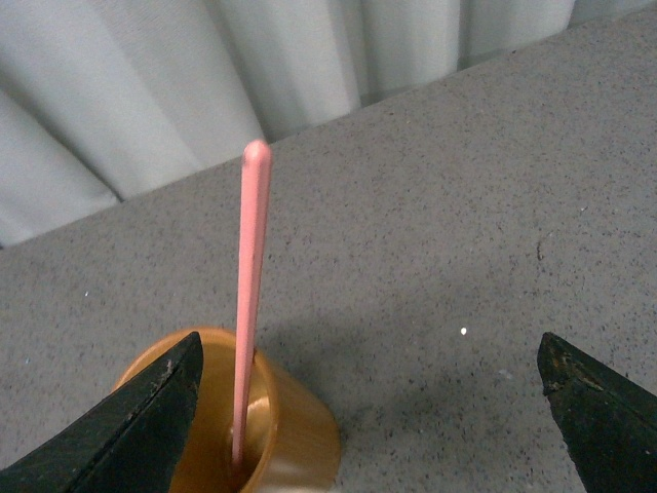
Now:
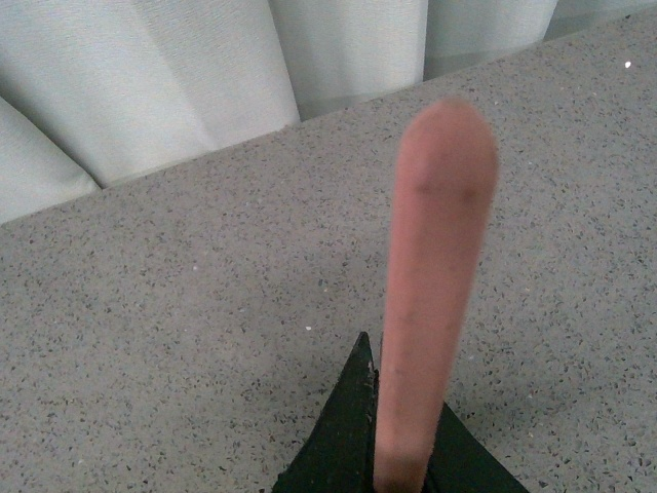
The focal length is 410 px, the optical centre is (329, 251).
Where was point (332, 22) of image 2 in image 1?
[280, 71]
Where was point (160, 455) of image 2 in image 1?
hidden
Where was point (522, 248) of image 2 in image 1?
[416, 224]
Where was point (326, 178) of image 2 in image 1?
[280, 183]
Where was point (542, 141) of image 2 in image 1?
[440, 146]
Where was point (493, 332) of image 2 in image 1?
[388, 283]
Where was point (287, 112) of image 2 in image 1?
[254, 138]
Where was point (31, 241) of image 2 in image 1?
[71, 241]
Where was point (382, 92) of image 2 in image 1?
[328, 119]
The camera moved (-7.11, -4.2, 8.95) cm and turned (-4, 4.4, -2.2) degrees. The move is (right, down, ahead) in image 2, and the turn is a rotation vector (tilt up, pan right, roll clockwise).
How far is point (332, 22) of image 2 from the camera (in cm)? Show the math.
In image 1: (280, 71)
Lens distortion: small
Corrected for the turn = (280, 71) rotated by (4, -4.4, 2.2) degrees = (253, 31)
Shift in x = 253 - 332 = -79 px
Pixels from centre = 253 - 329 = -76 px
Depth = (focal length * move right - pixels from centre * move ahead) / shift = (410 * (-7.11) - (-76) * 8.95) / (-79) = (-2915.1 - (-680.2)) / (-79) = -2234.9 / (-79) = 28.3 cm
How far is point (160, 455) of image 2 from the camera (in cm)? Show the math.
In image 1: hidden, so can't triangulate
Depth by eye ≈ 22.2 cm
